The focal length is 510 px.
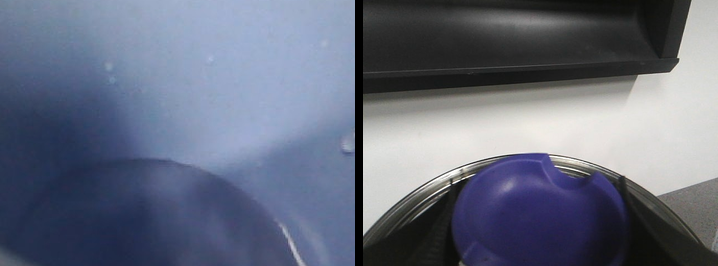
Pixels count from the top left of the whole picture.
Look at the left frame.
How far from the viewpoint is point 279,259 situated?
112 millimetres

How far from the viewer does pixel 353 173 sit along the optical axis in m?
0.093

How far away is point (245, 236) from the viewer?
11.8cm

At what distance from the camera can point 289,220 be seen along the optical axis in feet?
0.364

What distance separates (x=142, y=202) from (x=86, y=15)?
4.6 cm

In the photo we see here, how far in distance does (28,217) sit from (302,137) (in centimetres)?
5.8

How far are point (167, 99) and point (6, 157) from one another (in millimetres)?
35

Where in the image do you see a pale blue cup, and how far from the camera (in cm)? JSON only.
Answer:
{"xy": [194, 118], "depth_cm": 11.2}

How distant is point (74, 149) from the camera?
0.359ft

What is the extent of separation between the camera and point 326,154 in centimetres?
9.8

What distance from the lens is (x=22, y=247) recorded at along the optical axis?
10.4 cm

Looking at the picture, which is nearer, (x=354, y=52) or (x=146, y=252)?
(x=354, y=52)

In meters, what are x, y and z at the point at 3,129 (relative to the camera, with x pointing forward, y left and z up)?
(0.092, 0.031, 0.001)

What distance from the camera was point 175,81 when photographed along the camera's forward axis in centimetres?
10.7

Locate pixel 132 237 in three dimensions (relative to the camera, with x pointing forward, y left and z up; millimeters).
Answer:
(117, 10, -24)

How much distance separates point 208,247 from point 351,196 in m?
0.038

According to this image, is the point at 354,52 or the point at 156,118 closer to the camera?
the point at 354,52
